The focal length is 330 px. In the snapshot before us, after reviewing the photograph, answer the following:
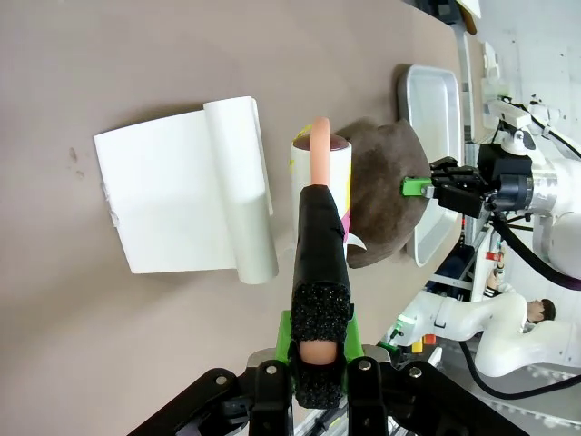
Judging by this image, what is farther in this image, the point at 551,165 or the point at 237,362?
the point at 551,165

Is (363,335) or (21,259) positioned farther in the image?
(363,335)

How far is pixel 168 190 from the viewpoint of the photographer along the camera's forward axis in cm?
19.5

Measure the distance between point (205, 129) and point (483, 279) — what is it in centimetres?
216.6

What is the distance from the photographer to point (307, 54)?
0.321m

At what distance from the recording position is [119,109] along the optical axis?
0.198 m

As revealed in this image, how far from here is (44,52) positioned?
0.148 m

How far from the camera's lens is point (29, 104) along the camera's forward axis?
0.151 metres

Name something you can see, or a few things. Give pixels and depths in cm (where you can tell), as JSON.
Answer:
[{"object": "roller", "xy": [323, 167], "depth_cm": 18.2}, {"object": "holder", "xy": [306, 186]}]

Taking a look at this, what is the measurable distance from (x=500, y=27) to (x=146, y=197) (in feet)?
11.809

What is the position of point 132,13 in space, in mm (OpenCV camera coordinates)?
(-115, -153, 186)

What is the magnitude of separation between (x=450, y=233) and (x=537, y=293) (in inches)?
123.17

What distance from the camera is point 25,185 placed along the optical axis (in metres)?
0.159

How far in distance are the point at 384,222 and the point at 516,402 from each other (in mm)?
3365

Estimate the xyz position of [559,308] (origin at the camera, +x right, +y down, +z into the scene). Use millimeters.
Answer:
(2962, 938, 2676)

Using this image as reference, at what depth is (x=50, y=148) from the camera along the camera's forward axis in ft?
0.550

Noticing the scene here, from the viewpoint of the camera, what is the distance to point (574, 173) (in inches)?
13.47

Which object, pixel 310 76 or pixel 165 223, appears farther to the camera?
pixel 310 76
